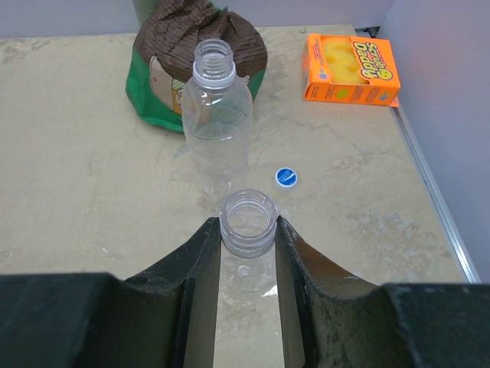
Would the blue cap located at 286,176 take up less of the picture if it were relocated to the bottle located at 217,97's position?
No
Suppose a cable pulls the blue cap located at 286,176 and the bottle located at 217,97 toward the lens at the same speed. Does the bottle located at 217,97 arrive first?
Yes
